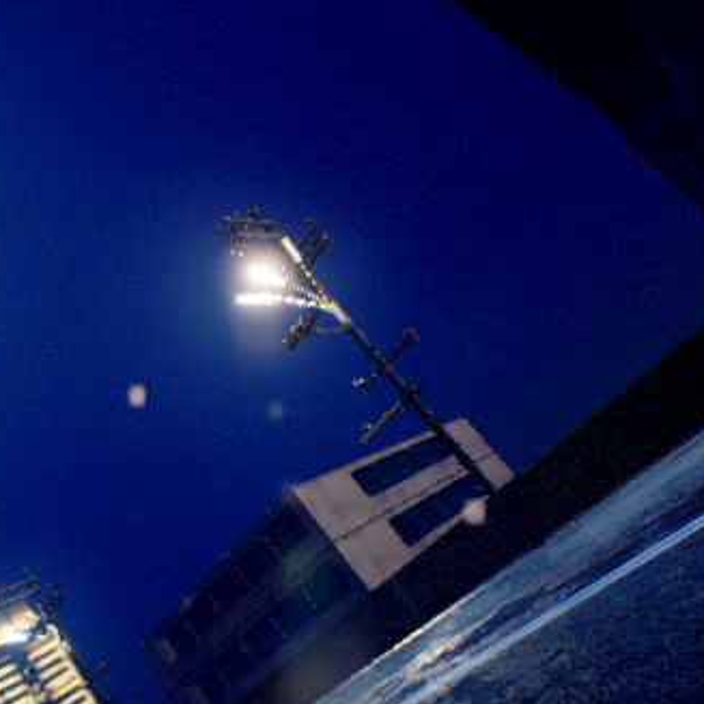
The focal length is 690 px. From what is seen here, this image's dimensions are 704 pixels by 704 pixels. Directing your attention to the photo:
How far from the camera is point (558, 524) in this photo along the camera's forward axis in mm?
13782

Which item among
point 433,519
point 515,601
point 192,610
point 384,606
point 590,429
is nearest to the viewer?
point 515,601

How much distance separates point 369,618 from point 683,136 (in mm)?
39862

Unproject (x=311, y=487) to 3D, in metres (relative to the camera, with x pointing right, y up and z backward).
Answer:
(-1.92, -6.31, -30.89)

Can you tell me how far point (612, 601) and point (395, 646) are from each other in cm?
1177

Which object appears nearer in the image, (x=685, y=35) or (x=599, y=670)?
(x=599, y=670)

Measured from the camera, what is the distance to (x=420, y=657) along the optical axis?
9942mm

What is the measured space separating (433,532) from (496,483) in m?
9.50

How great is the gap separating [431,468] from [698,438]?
1107 inches

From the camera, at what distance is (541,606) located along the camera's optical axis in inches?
271

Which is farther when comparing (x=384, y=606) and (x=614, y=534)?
(x=384, y=606)

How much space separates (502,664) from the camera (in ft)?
18.1

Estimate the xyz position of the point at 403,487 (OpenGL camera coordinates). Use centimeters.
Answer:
(262, -725, -3580)

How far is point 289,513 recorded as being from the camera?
31.0 m

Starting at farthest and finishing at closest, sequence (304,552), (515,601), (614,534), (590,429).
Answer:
(304,552) → (590,429) → (515,601) → (614,534)

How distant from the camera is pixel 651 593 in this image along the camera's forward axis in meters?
4.48

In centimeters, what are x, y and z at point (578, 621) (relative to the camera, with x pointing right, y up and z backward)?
(169, -204, -514)

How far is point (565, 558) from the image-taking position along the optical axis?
9.05 metres

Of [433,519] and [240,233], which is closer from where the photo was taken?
[240,233]

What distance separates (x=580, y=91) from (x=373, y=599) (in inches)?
1140

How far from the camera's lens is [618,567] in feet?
19.7

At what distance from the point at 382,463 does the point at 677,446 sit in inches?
1040

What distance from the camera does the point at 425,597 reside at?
15.4m
